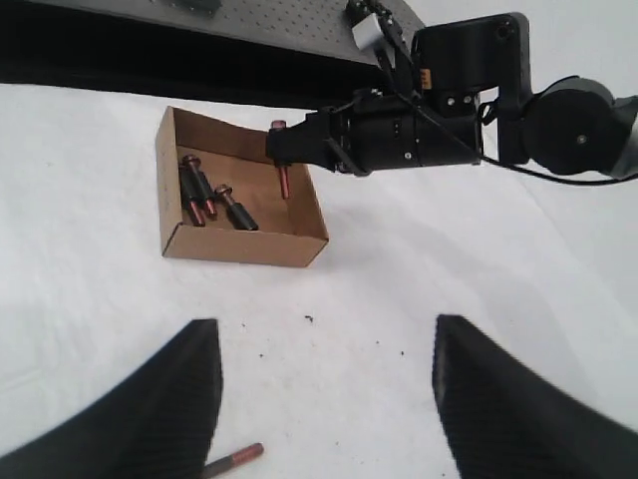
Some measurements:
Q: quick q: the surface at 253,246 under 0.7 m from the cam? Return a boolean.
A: true
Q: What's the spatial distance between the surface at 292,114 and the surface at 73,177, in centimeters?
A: 31.8 cm
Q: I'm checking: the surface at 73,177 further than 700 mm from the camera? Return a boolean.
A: false
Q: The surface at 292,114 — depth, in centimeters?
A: 67.9 cm
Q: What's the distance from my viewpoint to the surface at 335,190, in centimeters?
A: 61.9 cm
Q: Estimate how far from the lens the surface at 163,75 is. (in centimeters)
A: 61.6 cm
